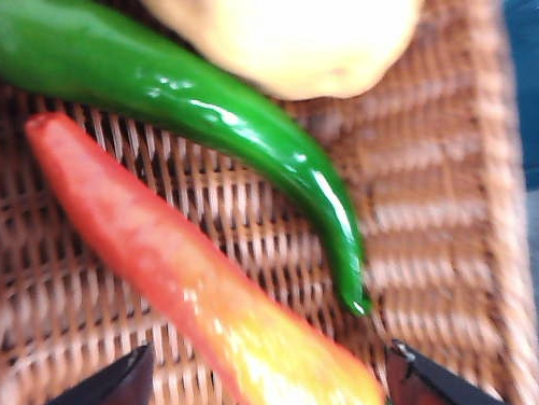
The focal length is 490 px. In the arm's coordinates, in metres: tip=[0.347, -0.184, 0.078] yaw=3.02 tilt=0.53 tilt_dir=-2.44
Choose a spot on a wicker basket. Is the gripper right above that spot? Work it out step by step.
Wicker basket: at (436, 225)
Going straight down, the gripper lands at: (250, 348)
Offset right in the image ≈ 0.070 m
Offset up in the image ≈ 0.040 m
Image right, in the arm's axes = (cos(yaw), sin(yaw)) = (cos(3.02), sin(3.02)) = (-0.993, 0.121)
Image up, in the arm's axes = (-sin(yaw), cos(yaw)) = (-0.121, -0.993)
Move = offset right × image right + offset up × image up = 0.070 × (-0.993, 0.121) + 0.040 × (-0.121, -0.993) = (-0.074, -0.031) m
Goal = tip + move = (0.347, -0.184) + (-0.074, -0.031) = (0.273, -0.215) m
Length of the move = √((-0.074)² + (-0.031)²) = 0.080 m
Lined up (within 0.02 m)? 0.080 ≥ 0.02, so no
